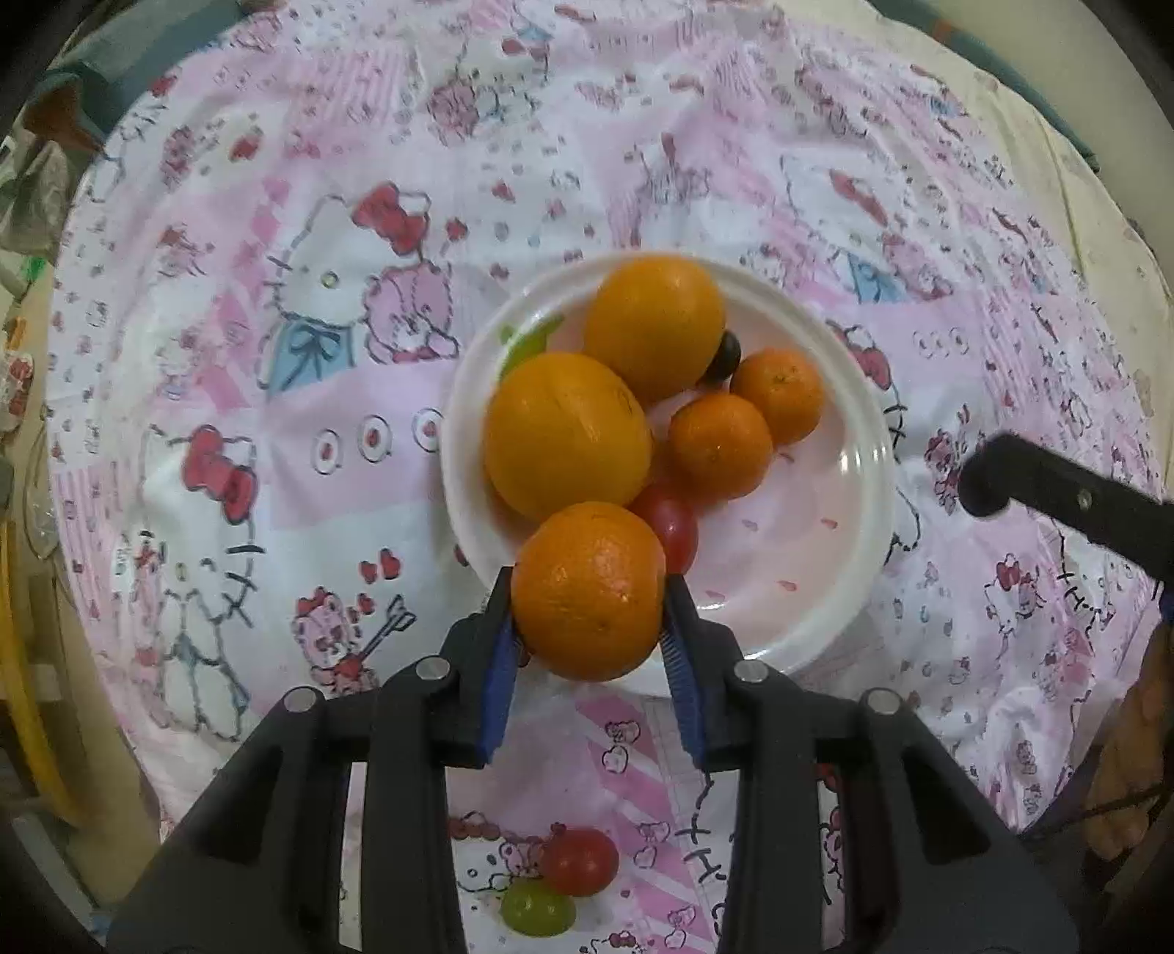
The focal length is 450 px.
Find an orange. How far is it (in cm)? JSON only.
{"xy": [588, 574], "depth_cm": 9.8}
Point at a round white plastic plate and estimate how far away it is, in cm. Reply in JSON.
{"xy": [789, 561], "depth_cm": 18.5}
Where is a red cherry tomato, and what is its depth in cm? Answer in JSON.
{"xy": [580, 859], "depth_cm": 12.8}
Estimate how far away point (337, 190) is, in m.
0.201
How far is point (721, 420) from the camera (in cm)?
16.5
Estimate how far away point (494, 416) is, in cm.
14.6
